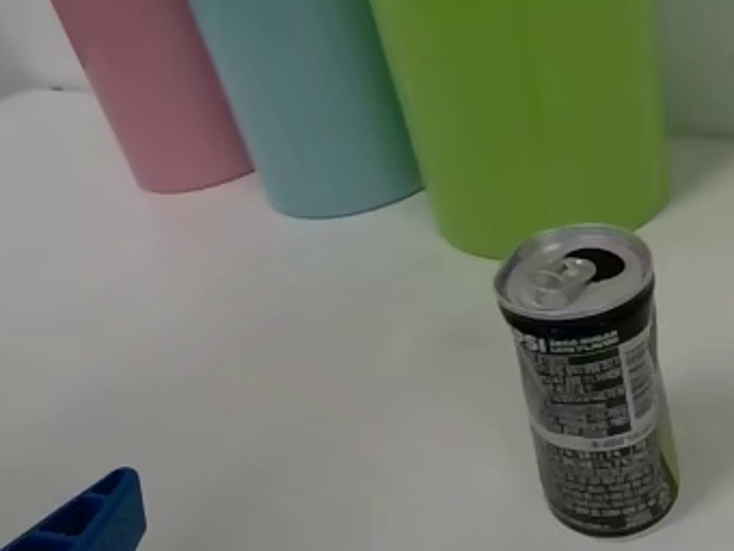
Along the viewing direction, how far away is the can? No need to be exact. Tell me briefly.
Answer: The can sits 27 centimeters from the camera.
Is the can more than 8.7 centimeters wide, edge to edge?
Answer: no
length the can please
No need to be exact. Tell me briefly.
Answer: Measured end to end, the can is approximately 11 centimeters.
